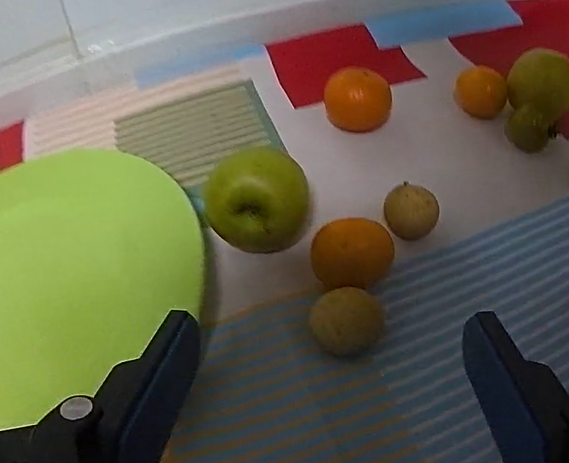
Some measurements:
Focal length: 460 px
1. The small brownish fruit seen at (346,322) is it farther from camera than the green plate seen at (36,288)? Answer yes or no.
no
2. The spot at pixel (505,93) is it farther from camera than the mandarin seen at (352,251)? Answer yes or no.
yes
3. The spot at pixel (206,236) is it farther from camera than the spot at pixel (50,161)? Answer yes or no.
no
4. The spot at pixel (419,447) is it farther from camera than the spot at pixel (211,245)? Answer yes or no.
no
